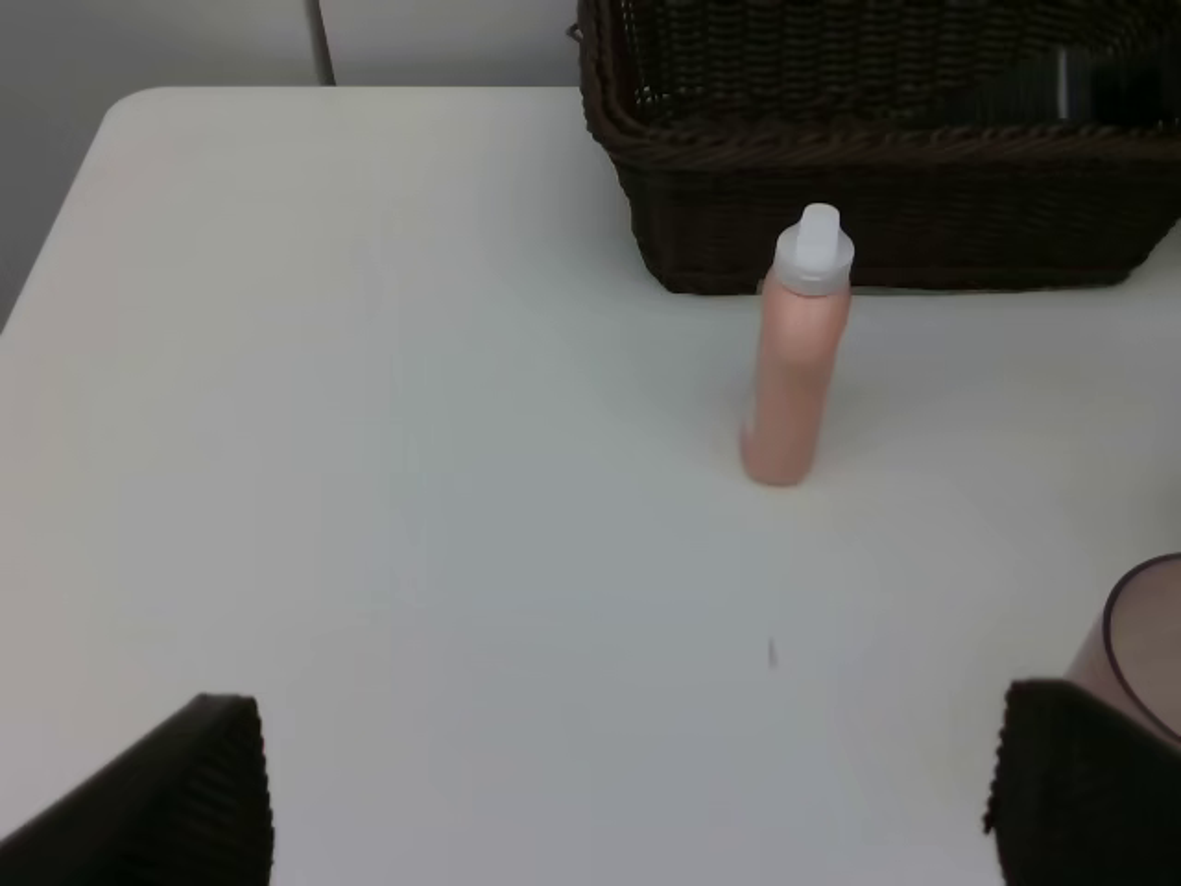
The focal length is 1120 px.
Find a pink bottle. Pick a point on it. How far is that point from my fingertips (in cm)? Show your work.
Where the fingertips would meet: pixel (631, 722), depth ~ 12.4 cm
Pink bottle: pixel (805, 287), depth ~ 39.3 cm
Forward = object depth - fingertip depth = 39.3 - 12.4 = 26.9 cm
Right of the fingertips ~ 6.8 cm
Down from the fingertips ~ -8.7 cm
Straight-line distance = sqrt(forward**2 + right**2 + down**2) = sqrt(26.9**2 + 6.8**2 + (-8.7)**2) = 29.1 cm
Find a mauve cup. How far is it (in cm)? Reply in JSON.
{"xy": [1130, 656], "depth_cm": 32.4}
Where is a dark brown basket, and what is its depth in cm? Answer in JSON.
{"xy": [740, 111], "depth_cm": 62.3}
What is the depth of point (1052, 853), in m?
0.109
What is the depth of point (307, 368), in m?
0.512
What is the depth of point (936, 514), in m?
0.457
